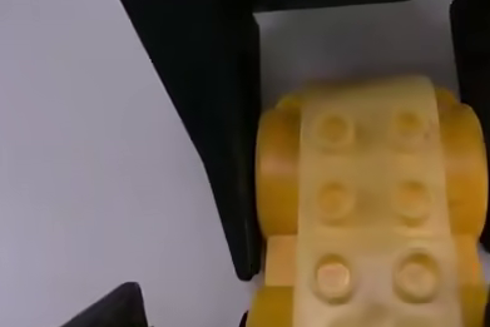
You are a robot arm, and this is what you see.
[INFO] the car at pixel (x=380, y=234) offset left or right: right 0.013 metres
